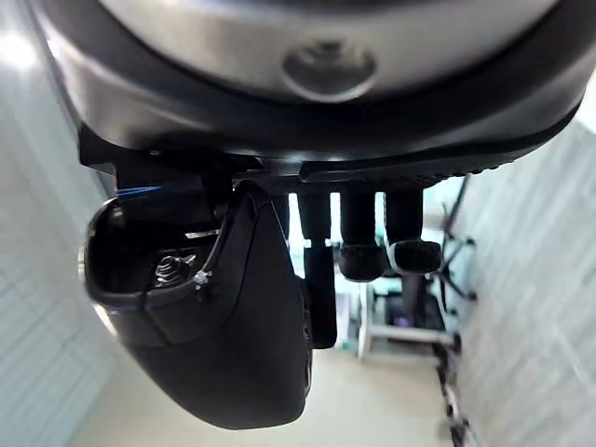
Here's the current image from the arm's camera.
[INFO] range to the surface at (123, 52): 43 millimetres.
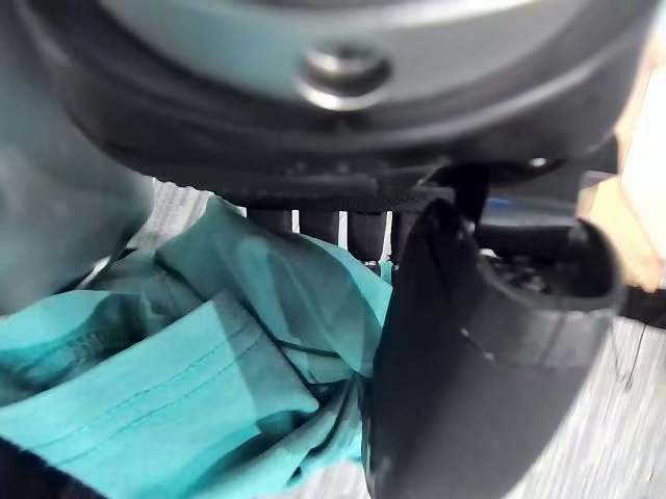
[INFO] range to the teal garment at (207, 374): 78 millimetres.
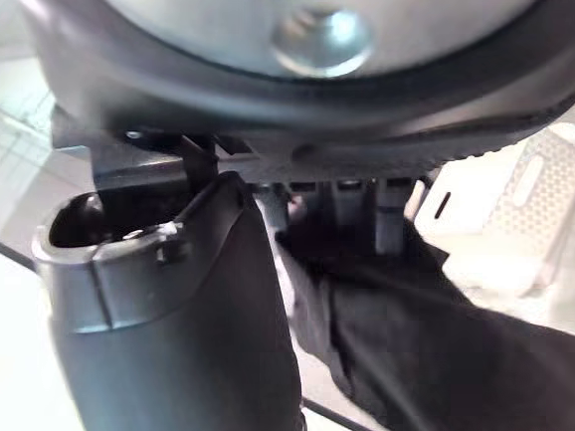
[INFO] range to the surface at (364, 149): 62 millimetres.
